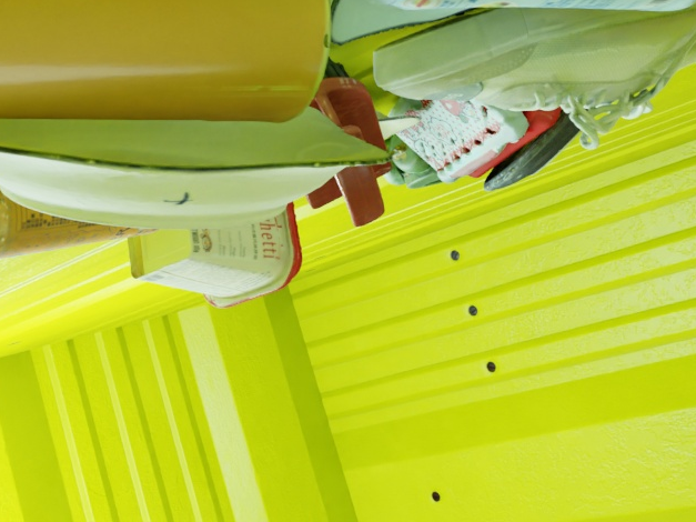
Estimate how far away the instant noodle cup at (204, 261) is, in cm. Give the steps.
Opposite edges: (131, 273), (299, 239)
Real size across the line of sight: about 14.7 cm
Size in pixels = sqrt((299 - 131)^2 + (273 - 239)^2) = 171 px
Focal length: about 1020 px
Distance from the camera = focal length * real size / size in pixels = 1020 * 14.7 / 171 = 87.7 cm
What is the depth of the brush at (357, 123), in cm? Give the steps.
Opposite edges: (357, 80), (353, 224)
Real size across the line of sight: about 9.0 cm
Size in pixels = sqrt((357 - 353)^2 + (224 - 80)^2) = 144 px
Distance from the camera = focal length * real size / size in pixels = 1020 * 9.0 / 144 = 63.8 cm
